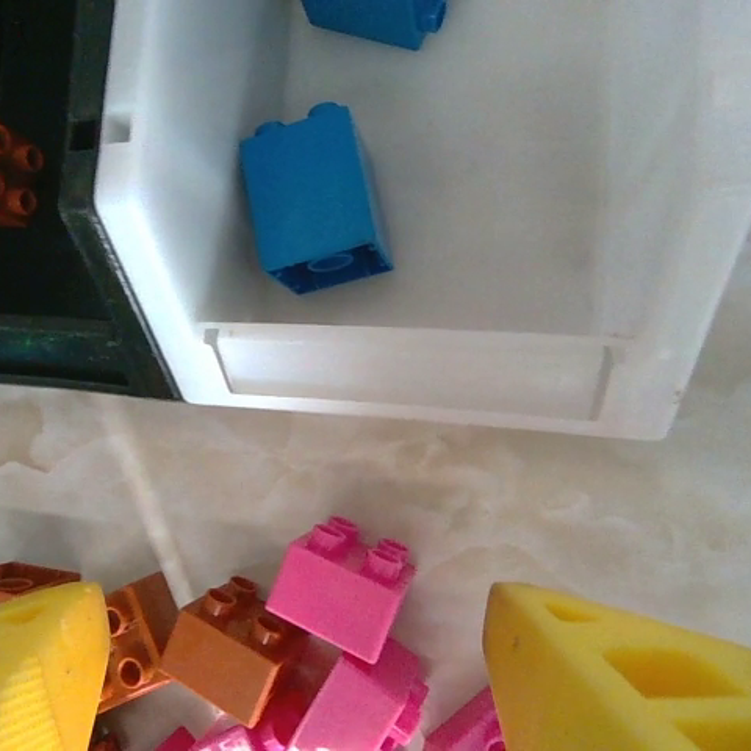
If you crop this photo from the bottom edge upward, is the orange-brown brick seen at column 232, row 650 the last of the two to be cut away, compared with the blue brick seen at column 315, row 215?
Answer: no
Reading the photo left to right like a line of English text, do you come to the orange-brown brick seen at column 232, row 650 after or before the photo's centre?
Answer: before
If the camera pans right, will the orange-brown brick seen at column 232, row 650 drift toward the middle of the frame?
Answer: no
